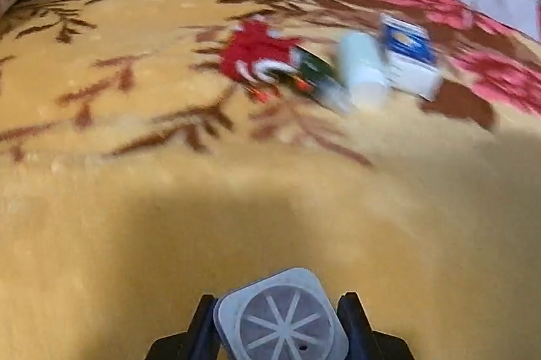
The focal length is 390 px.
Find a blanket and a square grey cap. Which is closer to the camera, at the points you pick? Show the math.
Blanket: at (87, 244), depth ≈ 15.6 cm
Square grey cap: at (281, 333), depth ≈ 9.8 cm
Comparison: 9.8 < 15.6
Closer to the camera: square grey cap
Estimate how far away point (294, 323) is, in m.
0.10
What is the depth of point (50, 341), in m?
0.12
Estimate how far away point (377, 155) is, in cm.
24.9
